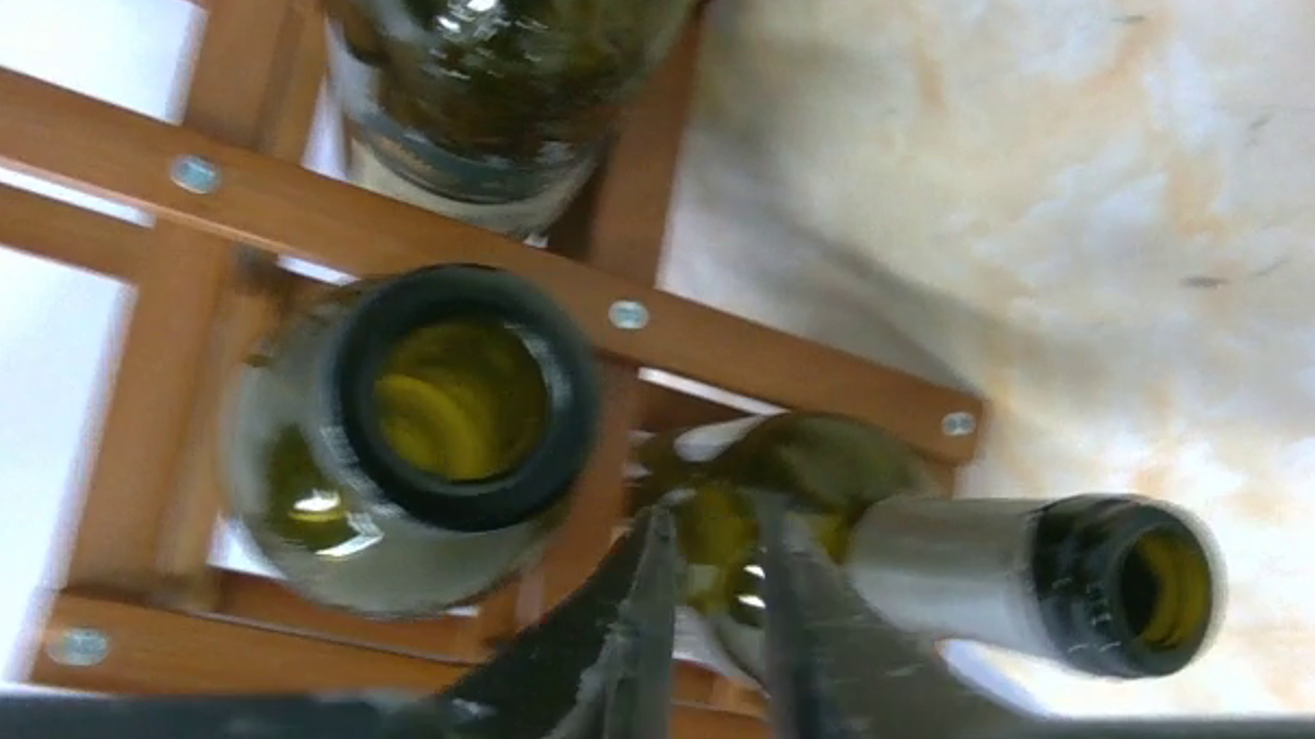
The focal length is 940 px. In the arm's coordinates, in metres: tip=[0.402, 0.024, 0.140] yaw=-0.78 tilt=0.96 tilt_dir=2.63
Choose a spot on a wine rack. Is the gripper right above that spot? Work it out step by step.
Wine rack: pixel (164, 627)
Where the gripper would land: (1218, 195)
Error right in the image ≈ -0.070 m
Error up in the image ≈ -0.057 m
Image right, in the arm's axes = (cos(yaw), sin(yaw)) = (cos(-0.78), sin(-0.78)) = (0.711, -0.703)
Image up, in the arm's axes = (-sin(yaw), cos(yaw)) = (0.703, 0.711)
Move = error right × image right + error up × image up = -0.070 × (0.711, -0.703) + (-0.057) × (0.703, 0.711) = (-0.090, 0.009) m
Goal = tip + move = (0.402, 0.024) + (-0.090, 0.009) = (0.312, 0.033) m
Length of the move = √((-0.090)² + 0.009²) = 0.090 m
Lined up (within 0.02 m)? 0.090 ≥ 0.02, so no
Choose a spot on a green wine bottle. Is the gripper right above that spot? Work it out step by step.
Green wine bottle: pixel (1066, 579)
Where the gripper would land: (1218, 195)
Error right in the image ≈ 0.037 m (as if seen from straight overhead; perspective puts the point's pixel left of the landing spot)
Error up in the image ≈ 0.003 m
Image right, in the arm's axes = (cos(yaw), sin(yaw)) = (cos(-0.78), sin(-0.78)) = (0.711, -0.703)
Image up, in the arm's axes = (-sin(yaw), cos(yaw)) = (0.703, 0.711)
Move = error right × image right + error up × image up = 0.037 × (0.711, -0.703) + 0.003 × (0.703, 0.711) = (0.028, -0.024) m
Goal = tip + move = (0.402, 0.024) + (0.028, -0.024) = (0.430, 0.000) m
Length of the move = √(0.028² + (-0.024)²) = 0.037 m
Lined up (within 0.02 m)? 0.037 ≥ 0.02, so no
